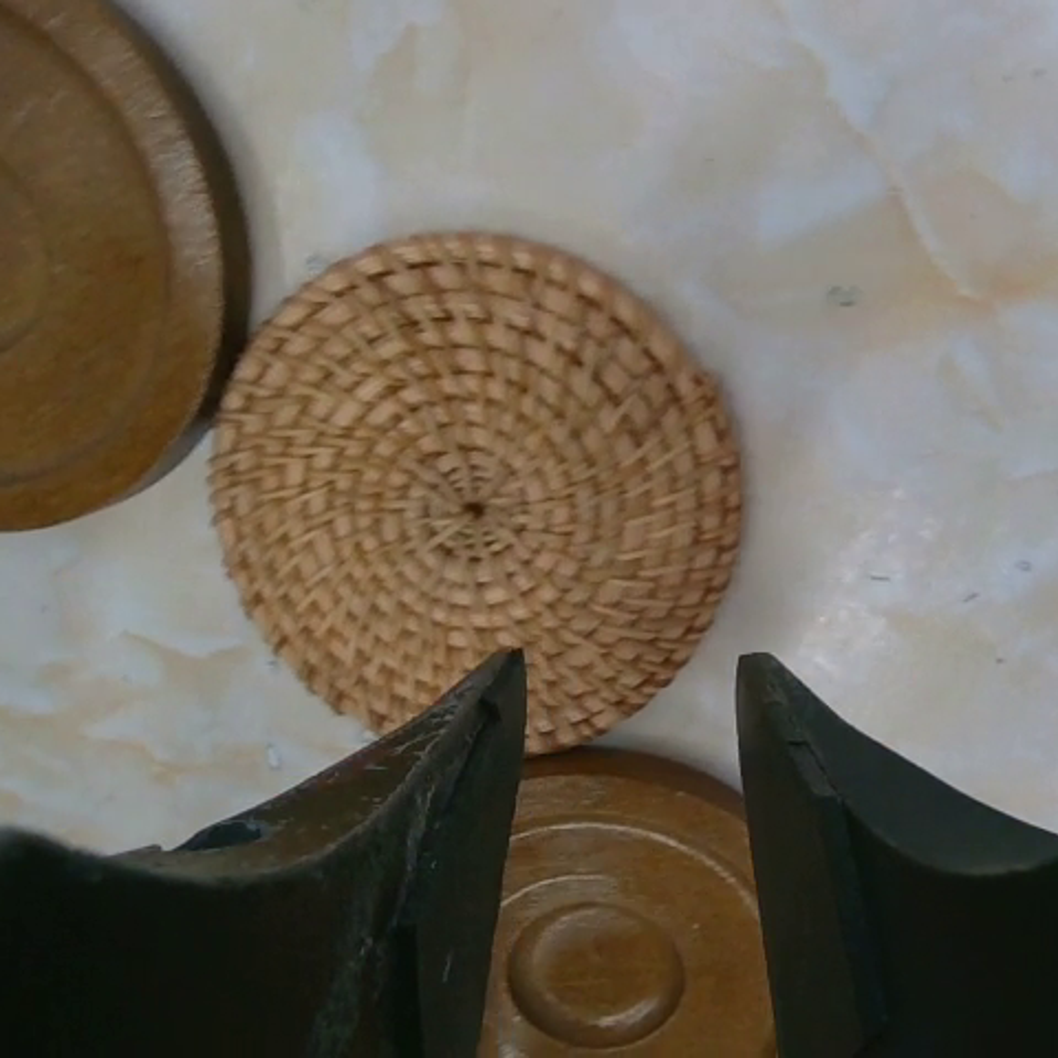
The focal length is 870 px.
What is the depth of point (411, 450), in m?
0.171
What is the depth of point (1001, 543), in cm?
17.4
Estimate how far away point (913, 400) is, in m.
0.167
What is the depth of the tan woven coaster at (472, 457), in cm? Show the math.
Actual span ≈ 10.6 cm
Opposite edges: (215, 451), (739, 527)
Span in pixels = √((739 - 215)² + (527 - 451)²) = 529 px
Depth = focal length × actual span / span in pixels = 870 × 10.6 / 529 = 17.4 cm
